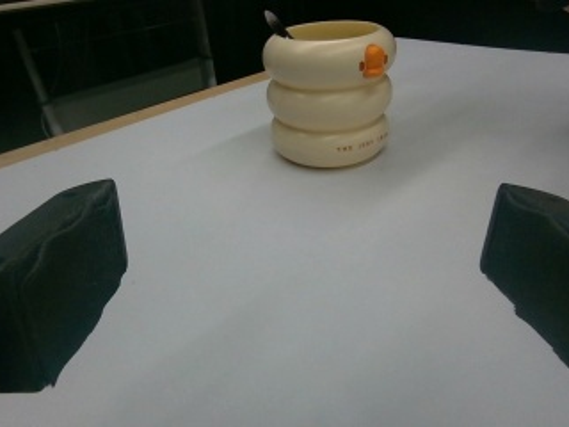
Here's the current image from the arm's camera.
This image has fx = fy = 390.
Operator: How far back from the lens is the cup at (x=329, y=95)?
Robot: 28.4 centimetres.
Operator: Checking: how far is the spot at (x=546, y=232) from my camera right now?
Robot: 7.2 centimetres.
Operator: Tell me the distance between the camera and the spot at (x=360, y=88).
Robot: 28.5 centimetres.
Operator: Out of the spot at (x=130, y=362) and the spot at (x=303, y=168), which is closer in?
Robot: The spot at (x=130, y=362).
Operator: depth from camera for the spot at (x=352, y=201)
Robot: 27.9 centimetres.
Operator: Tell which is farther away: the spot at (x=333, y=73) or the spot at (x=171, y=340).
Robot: The spot at (x=333, y=73).
